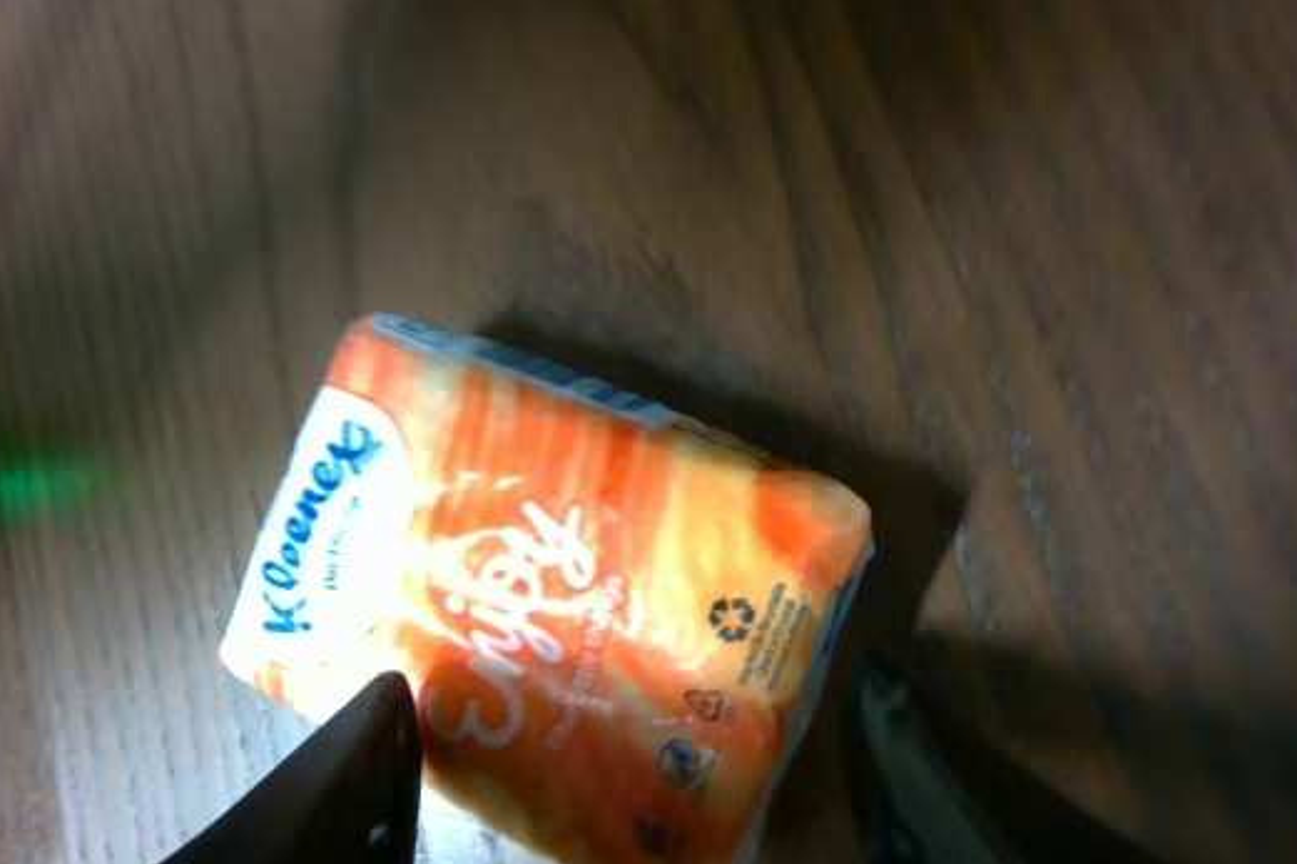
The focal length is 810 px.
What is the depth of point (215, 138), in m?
0.156
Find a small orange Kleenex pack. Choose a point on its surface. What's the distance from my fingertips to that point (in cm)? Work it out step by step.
Where the fingertips would meet: at (603, 734), depth ≈ 9.5 cm
Small orange Kleenex pack: at (538, 549), depth ≈ 9.5 cm
Ahead = object depth - fingertip depth = 9.5 - 9.5 = 0.0 cm
Right of the fingertips ≈ -0.8 cm
Down from the fingertips ≈ -2.2 cm
Distance = √(ahead² + right² + down²) = √(0.0² + (-0.8)² + (-2.2)²) = 2.3 cm
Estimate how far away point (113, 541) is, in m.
0.157
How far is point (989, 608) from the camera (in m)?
0.102
